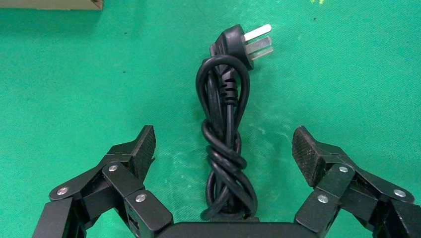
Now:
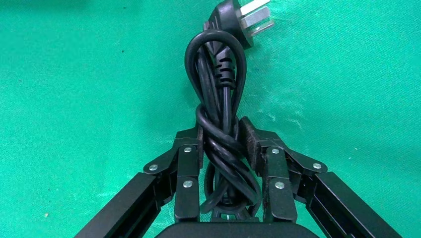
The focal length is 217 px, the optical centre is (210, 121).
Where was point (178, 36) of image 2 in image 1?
[176, 58]
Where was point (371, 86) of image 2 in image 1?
[349, 101]
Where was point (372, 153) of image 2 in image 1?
hidden
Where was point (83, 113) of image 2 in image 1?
[85, 130]
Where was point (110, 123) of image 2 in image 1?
[111, 138]
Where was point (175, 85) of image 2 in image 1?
[172, 102]
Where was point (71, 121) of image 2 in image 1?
[73, 137]
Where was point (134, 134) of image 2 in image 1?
hidden
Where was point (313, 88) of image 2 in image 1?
[298, 104]
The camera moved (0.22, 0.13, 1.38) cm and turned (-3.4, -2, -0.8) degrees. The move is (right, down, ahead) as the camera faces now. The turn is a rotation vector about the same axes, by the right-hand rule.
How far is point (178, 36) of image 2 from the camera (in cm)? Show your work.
In image 1: (176, 58)
Lens distortion: small
With the camera's turn undone = (176, 58) rotated by (3.4, 2, 0.8) degrees = (184, 44)
Parallax in y = 44 - 36 = 8 px, too small to triangulate
Depth ≈ 16.3 cm
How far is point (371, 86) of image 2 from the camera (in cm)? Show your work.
In image 1: (349, 101)
Lens distortion: small
With the camera's turn undone = (349, 101) rotated by (3.4, 2, 0.8) degrees = (361, 89)
Parallax in x = 361 - 371 = -10 px
Pixels from centre = 361 - 210 = 151 px
Depth = (focal length × move right - pixels from centre × move ahead) / parallax = (217 × 0.22 - 151 × 1.38) / (-10) = (47.74 - 208.38) / (-10) = -160.64 / (-10) = 16.1 cm
